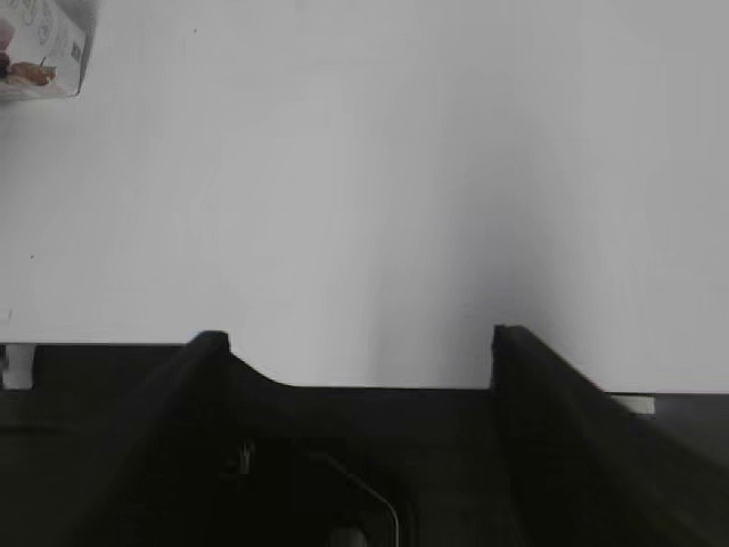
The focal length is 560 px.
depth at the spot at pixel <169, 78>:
38 cm
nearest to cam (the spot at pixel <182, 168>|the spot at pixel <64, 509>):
the spot at pixel <64, 509>
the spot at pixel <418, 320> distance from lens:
32 cm
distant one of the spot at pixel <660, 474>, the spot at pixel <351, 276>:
the spot at pixel <351, 276>
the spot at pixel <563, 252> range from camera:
32 cm
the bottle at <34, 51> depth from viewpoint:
33 cm
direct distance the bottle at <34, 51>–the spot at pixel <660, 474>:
38 cm
